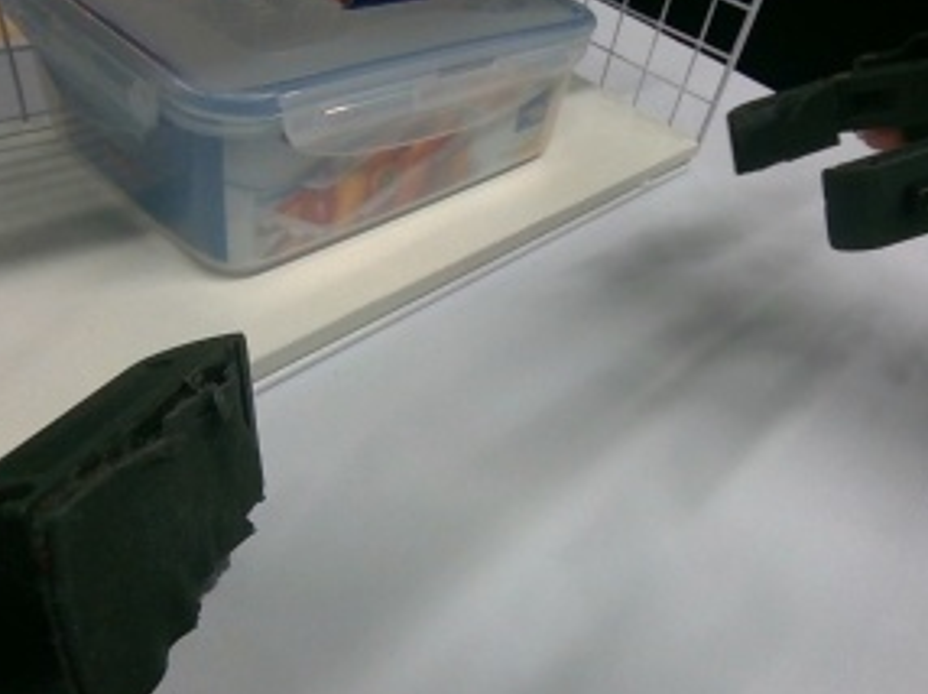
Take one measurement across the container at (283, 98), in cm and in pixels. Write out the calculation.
Real size: about 18.3 cm
Opposite edges: (73, 113), (549, 113)
Size in pixels = 549 - 73 = 476 px
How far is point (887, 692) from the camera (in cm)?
19.7
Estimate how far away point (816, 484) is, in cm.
25.0
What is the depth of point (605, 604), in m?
0.197
